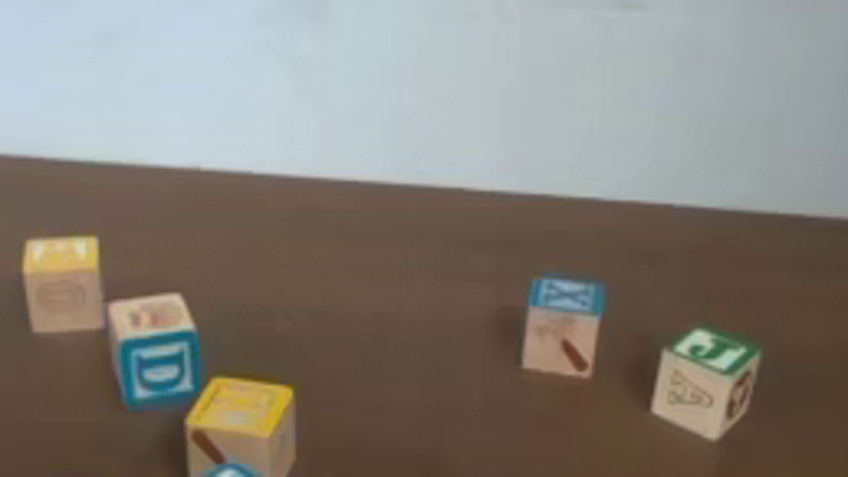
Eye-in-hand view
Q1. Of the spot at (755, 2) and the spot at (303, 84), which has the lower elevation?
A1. the spot at (303, 84)

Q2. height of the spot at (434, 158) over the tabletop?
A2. 1.7 centimetres

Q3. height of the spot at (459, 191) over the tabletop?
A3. 0.0 centimetres

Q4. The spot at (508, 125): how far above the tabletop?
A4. 4.1 centimetres

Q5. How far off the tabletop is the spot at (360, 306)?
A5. 0.0 centimetres

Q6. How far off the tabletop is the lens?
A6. 24.6 centimetres

